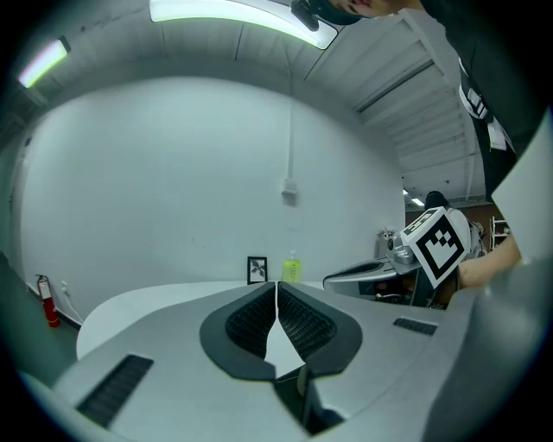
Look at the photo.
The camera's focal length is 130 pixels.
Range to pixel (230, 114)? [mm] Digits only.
745
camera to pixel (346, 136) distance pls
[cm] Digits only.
111.7
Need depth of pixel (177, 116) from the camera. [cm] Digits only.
62.1
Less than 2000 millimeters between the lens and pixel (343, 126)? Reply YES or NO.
YES
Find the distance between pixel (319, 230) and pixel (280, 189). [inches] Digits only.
16.0
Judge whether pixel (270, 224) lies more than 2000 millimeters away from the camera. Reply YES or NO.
NO
